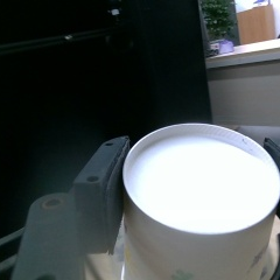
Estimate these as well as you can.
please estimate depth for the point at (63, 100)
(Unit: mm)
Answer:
1321
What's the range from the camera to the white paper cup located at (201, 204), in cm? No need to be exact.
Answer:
7
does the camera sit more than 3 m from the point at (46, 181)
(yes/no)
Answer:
No.
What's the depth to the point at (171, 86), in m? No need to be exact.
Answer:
1.45
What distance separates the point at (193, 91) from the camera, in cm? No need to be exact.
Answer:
145
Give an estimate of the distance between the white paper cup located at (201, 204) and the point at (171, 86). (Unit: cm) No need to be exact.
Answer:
142
